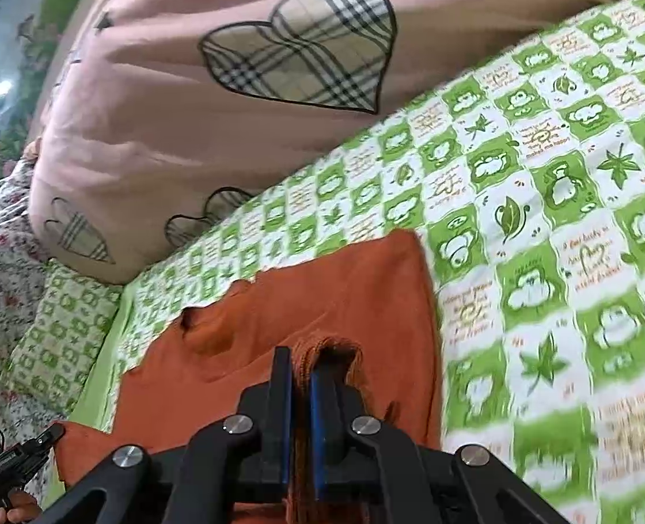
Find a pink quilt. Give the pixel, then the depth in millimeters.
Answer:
(197, 116), 375 millimeters

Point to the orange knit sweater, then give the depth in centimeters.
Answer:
(359, 288), 25.1 centimeters

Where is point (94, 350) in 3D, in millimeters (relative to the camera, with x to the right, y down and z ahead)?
(-507, 198, 661)

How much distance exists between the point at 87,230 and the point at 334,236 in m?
0.532

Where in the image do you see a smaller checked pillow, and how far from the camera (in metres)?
(62, 340), 0.630 metres

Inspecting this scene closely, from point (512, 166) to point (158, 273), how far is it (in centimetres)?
56.1

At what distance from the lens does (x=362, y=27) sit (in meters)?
0.278

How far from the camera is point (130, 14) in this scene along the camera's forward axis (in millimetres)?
302

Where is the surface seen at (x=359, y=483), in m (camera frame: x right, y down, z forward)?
(0.009, 0.048, 0.067)

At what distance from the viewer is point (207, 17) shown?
29.5cm

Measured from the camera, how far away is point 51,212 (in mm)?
567

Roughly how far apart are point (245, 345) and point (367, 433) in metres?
0.257

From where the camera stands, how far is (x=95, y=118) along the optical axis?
1.250ft

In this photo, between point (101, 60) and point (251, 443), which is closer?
point (251, 443)

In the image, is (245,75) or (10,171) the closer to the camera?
(245,75)

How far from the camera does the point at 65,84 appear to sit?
1.254 ft

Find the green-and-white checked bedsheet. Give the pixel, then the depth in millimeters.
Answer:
(589, 185), 161 millimeters

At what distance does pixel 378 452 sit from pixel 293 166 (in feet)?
1.257

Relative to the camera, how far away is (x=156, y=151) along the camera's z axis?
409 mm

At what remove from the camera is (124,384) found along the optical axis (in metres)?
0.440
